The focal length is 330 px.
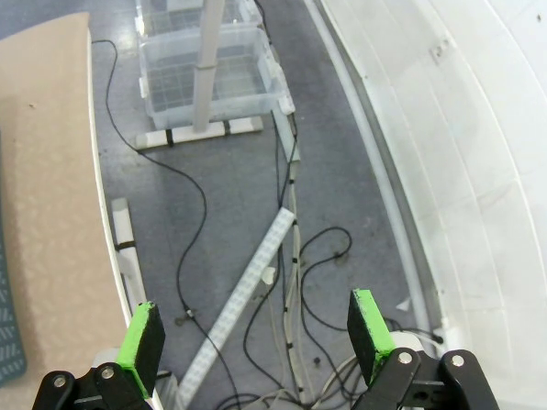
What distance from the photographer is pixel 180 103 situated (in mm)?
1294

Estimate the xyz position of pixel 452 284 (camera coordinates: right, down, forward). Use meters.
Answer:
(0.695, 0.303, 1.146)

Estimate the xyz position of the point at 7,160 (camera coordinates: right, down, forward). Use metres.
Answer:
(-0.283, -0.051, 0.274)

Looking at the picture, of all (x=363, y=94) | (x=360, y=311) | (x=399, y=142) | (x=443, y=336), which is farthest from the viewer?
(x=363, y=94)

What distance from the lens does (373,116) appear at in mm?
1428

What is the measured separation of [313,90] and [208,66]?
2.315 feet

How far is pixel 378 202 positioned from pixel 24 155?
1299 mm

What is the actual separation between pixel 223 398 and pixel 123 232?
0.691m

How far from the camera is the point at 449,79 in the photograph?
38.44 inches

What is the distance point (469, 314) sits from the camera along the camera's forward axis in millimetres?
1059

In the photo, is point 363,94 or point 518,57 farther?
point 363,94

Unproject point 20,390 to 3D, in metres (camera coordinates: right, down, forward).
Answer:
(-0.246, 0.176, 0.218)

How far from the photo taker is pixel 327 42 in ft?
5.072

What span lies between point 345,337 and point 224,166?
80.5 cm

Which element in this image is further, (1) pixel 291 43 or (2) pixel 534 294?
(1) pixel 291 43

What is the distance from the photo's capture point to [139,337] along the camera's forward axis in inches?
4.11

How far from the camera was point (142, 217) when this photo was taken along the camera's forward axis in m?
1.148

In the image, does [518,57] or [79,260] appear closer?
[79,260]

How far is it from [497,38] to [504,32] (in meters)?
0.031

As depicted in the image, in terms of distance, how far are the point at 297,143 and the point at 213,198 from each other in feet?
1.374

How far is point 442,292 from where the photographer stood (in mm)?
1198

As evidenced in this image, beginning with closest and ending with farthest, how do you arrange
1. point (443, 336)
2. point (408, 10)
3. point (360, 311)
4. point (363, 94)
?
point (360, 311), point (408, 10), point (443, 336), point (363, 94)

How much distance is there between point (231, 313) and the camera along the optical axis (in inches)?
44.09
